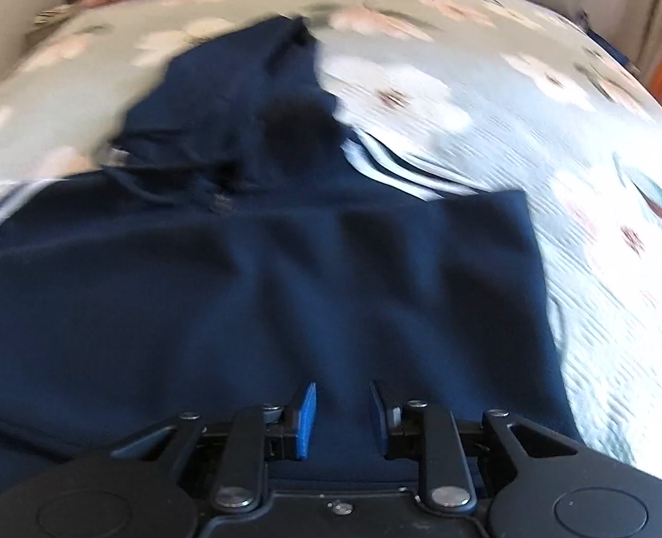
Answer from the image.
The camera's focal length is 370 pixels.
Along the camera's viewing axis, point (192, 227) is 8 inches out.
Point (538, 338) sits 8 inches from the camera.
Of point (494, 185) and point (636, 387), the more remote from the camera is point (494, 185).
